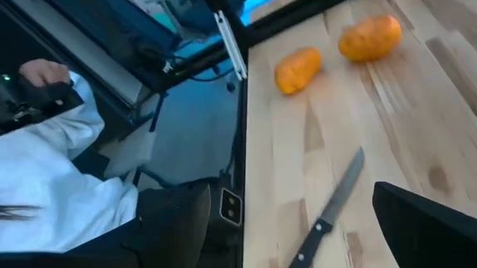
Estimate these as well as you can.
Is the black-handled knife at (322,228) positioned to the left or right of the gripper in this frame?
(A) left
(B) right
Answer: (B) right
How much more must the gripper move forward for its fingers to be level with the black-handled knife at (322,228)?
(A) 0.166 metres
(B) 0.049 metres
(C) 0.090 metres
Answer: (A) 0.166 metres
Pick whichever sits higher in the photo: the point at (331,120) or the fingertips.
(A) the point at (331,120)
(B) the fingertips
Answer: (A) the point at (331,120)
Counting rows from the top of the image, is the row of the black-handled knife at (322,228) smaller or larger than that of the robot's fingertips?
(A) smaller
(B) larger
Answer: (B) larger
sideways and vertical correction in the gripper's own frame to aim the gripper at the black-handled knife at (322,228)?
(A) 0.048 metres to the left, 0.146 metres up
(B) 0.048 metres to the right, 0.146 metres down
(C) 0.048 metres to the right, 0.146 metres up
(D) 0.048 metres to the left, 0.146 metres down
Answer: (B) 0.048 metres to the right, 0.146 metres down
